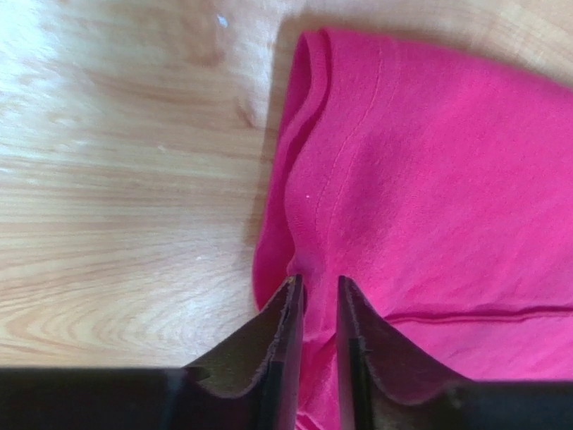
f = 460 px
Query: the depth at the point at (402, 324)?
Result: 212 millimetres
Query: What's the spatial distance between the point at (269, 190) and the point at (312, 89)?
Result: 36 millimetres
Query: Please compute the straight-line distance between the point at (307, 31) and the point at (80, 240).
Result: 91 millimetres
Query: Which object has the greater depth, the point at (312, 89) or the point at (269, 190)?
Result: the point at (269, 190)
